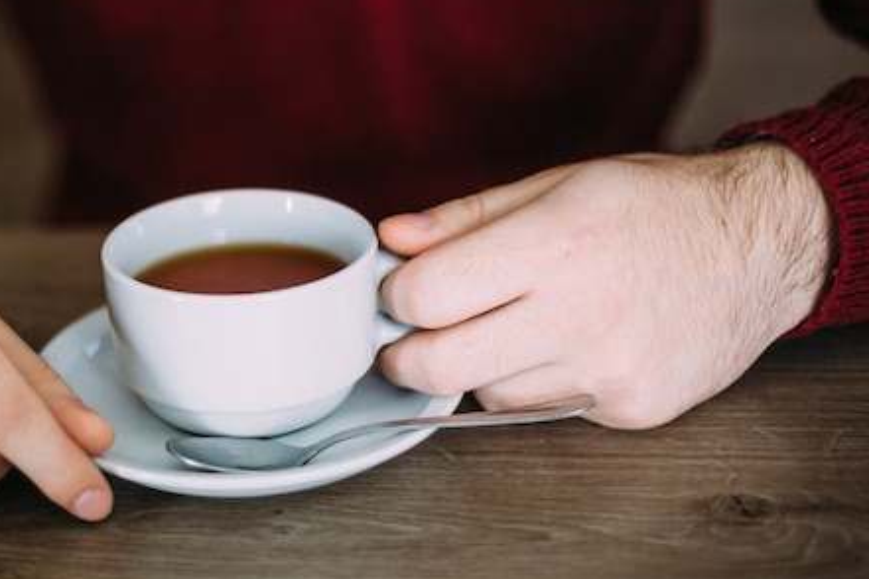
Question: Judging by the image, how wide do you think the white ceramic cup is?
Answer: About 9.5 cm

Question: how far is the metal teaspoon at 300,455 from the white ceramic cup at 245,331 in real life
Answer: About 4.8 cm

Question: What is the depth value of the white ceramic cup?
Answer: About 57.9 cm

